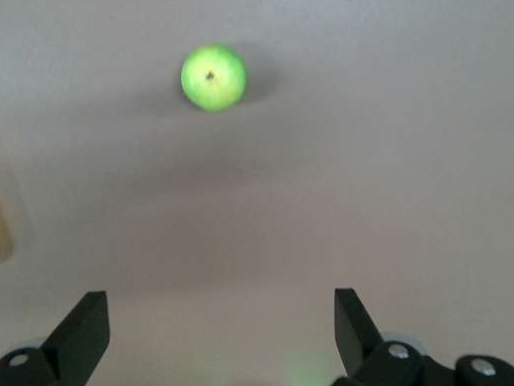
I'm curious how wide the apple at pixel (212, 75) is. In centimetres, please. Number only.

7

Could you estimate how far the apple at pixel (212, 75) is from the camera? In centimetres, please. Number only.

44

